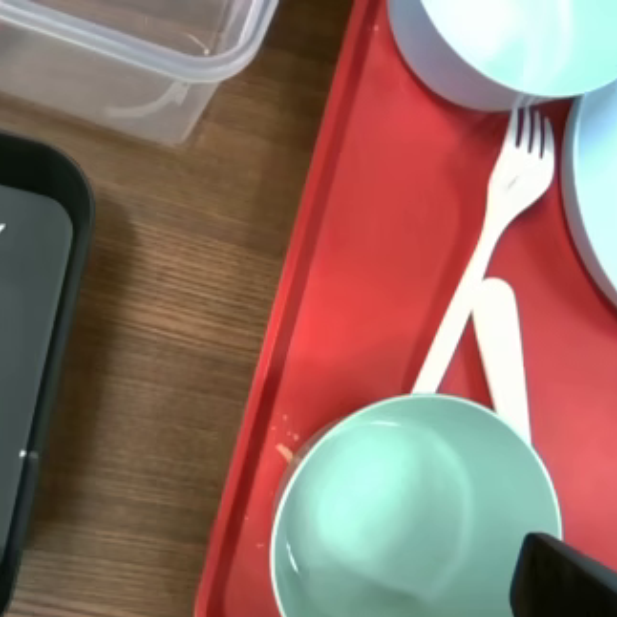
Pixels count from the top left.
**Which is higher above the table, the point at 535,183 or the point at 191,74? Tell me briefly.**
It's the point at 191,74.

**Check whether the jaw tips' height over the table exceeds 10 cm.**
Yes.

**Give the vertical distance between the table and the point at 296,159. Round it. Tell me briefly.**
It's 0 cm up.

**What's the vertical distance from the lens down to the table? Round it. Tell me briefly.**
The camera is at 27 cm.

